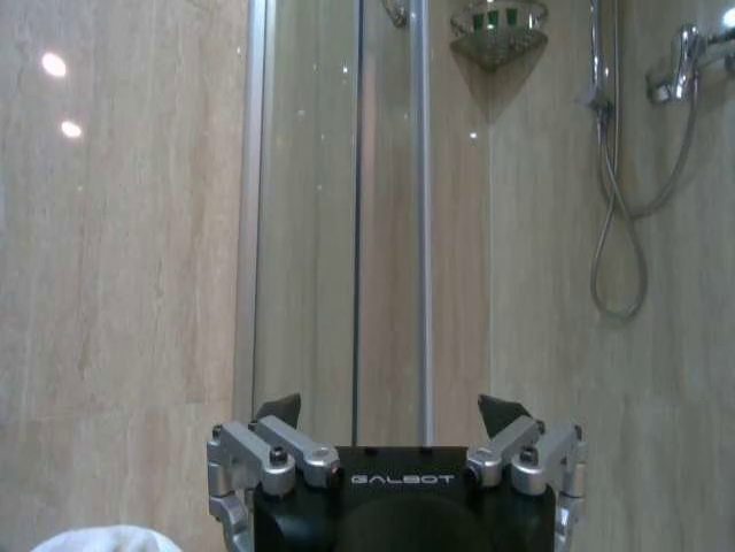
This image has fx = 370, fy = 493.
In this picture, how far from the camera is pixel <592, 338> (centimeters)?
106.2 cm
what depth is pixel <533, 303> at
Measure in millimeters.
1207 mm
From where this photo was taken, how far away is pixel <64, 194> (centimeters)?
64.0 cm
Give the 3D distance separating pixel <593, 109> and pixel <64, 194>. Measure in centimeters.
123.2 cm
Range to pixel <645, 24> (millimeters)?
1015 mm
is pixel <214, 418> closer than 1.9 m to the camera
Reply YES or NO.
YES
